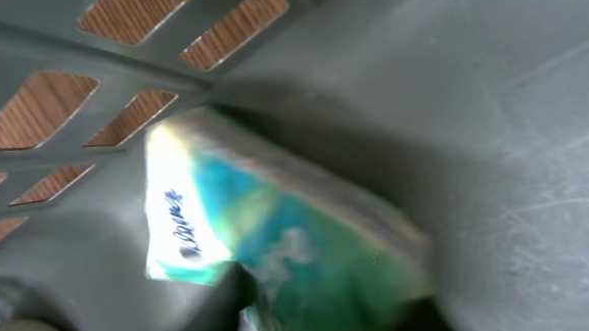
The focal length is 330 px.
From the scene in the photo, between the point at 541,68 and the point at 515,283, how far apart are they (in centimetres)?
5.7

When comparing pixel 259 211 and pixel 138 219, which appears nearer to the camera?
pixel 259 211

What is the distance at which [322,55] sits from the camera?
8.9 centimetres

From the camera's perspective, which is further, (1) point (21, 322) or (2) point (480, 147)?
(1) point (21, 322)

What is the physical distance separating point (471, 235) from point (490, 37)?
5.2 centimetres

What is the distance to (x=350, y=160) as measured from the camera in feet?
0.313

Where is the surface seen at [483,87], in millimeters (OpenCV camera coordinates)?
(47, -20, 81)

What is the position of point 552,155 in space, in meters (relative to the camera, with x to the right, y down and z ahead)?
(0.064, -0.002, 0.080)

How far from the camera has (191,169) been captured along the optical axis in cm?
8.7

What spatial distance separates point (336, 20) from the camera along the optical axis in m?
0.083

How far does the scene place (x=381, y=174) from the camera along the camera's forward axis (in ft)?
0.307

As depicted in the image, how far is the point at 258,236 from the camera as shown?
0.079m

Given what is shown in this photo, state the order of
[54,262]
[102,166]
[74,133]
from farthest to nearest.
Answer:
[54,262] → [102,166] → [74,133]

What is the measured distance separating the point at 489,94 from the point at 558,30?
0.064 feet

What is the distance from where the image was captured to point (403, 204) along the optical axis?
9.4cm

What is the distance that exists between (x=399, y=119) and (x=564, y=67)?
0.039 meters

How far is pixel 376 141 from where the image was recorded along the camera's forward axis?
0.302 feet

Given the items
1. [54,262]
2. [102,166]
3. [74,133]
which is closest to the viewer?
[74,133]

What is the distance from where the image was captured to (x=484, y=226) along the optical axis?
0.089 meters

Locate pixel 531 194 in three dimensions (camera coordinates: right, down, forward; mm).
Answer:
(61, 8, 83)

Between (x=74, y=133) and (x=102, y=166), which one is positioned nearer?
(x=74, y=133)

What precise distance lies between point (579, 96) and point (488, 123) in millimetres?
20

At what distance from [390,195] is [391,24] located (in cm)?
4.6
